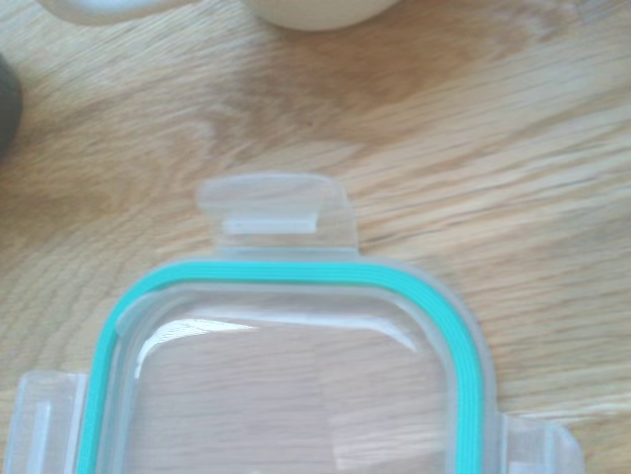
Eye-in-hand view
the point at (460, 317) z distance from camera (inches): 6.4
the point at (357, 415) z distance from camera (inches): 6.7
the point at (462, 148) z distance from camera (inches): 6.9
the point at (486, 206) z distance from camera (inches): 6.7
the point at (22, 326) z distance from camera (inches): 8.7
